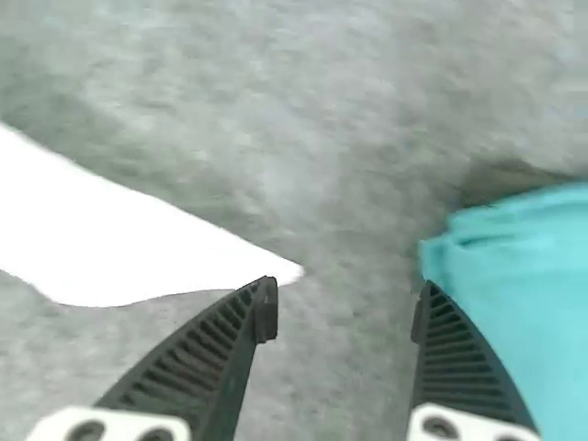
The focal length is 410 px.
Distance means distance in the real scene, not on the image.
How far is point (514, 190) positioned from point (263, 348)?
0.146 m

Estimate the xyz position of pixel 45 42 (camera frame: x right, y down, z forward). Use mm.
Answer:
(-119, -82, 191)

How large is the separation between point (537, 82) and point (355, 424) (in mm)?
194

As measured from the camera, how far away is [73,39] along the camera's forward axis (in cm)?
19.3

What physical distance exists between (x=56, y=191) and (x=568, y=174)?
0.819ft

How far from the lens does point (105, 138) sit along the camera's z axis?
0.192 metres

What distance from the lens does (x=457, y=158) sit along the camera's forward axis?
208 millimetres

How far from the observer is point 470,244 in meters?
0.174

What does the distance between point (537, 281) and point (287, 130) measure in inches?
4.95

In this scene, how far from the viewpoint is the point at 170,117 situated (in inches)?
7.71

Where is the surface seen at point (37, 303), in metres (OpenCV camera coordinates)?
(-0.119, 0.037, 0.186)

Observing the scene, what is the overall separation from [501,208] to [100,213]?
18.2 cm

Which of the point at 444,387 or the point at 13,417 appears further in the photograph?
the point at 13,417

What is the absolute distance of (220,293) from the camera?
19.5 cm

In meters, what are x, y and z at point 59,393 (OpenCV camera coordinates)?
(-0.109, 0.077, 0.186)

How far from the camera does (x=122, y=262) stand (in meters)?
0.190

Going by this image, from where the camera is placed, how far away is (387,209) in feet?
0.667

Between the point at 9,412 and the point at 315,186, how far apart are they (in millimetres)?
172

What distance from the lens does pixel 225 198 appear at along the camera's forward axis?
0.196 meters

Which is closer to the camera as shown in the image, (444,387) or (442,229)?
(444,387)
